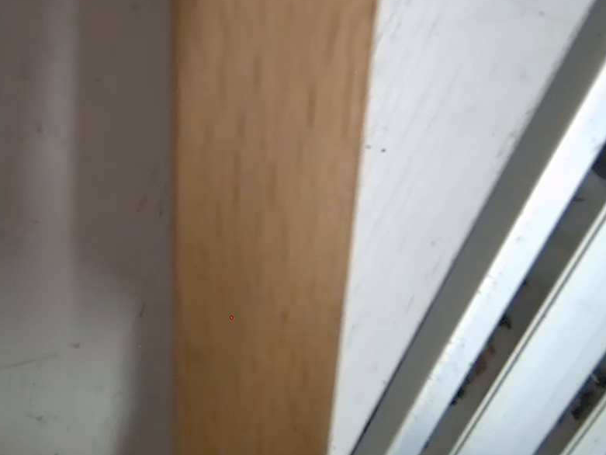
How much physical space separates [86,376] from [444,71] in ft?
0.33

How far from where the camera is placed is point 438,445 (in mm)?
149

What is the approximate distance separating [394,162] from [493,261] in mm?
33

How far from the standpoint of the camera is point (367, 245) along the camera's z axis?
0.12m

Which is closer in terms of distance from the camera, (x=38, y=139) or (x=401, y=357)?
(x=38, y=139)

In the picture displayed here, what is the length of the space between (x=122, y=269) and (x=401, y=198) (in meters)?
0.06

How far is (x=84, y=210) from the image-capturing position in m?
0.10

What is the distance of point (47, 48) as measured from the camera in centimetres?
8.7

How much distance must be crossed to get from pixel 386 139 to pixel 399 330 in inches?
1.77

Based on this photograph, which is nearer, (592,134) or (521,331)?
(592,134)

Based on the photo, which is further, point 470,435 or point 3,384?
point 470,435

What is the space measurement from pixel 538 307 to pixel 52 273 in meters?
0.11

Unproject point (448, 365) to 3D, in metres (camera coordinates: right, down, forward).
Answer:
(0.034, 0.031, 0.134)

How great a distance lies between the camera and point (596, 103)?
109 mm

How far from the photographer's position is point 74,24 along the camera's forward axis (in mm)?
86

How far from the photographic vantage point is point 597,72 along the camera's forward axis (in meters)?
0.11

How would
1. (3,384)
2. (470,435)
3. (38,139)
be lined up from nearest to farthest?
(38,139)
(3,384)
(470,435)

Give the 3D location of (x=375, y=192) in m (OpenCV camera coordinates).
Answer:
(0.014, -0.007, 0.110)

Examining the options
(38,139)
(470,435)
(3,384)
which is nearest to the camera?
(38,139)

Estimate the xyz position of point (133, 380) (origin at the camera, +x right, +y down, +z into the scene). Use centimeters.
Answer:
(-4.1, 3.4, 12.2)

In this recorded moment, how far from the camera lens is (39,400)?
120mm

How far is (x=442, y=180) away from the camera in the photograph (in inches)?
4.40

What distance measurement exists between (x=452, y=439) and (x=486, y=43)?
96 mm
